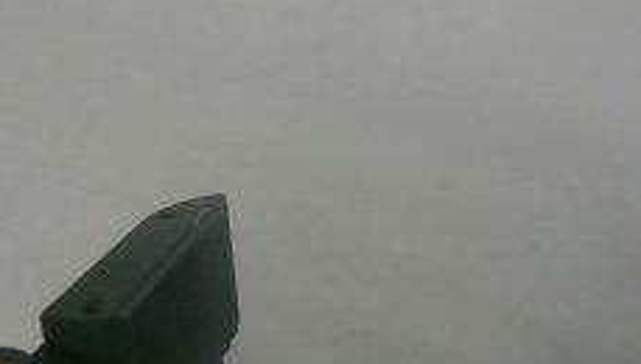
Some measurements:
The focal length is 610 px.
Looking at this photo, what's the depth of the point at (197, 166)?
Answer:
Looks like 15.8 cm.
From this vantage point, how far off is the point at (40, 186)?
Answer:
Roughly 16.0 cm from the viewpoint.
Measure the straight-line distance from the point at (197, 166) to the point at (60, 124).
Answer:
It's about 4.0 cm.
